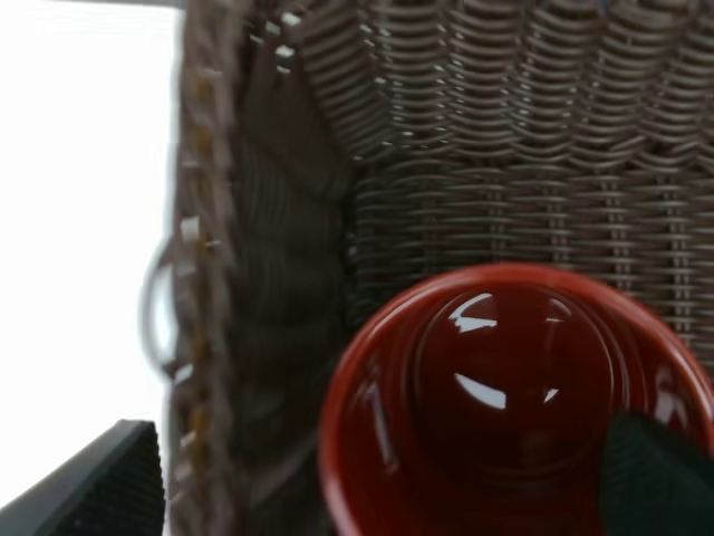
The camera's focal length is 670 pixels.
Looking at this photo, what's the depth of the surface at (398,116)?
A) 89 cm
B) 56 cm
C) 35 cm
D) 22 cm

D

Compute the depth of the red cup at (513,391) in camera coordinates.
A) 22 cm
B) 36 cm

A

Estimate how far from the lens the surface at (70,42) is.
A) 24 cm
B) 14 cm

A

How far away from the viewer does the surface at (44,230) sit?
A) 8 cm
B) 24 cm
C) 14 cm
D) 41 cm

B

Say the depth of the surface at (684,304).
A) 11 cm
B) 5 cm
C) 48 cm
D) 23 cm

D

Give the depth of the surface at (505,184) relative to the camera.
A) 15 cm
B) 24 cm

B

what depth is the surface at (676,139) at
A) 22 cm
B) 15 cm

A

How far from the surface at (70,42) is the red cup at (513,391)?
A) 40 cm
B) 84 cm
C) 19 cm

C

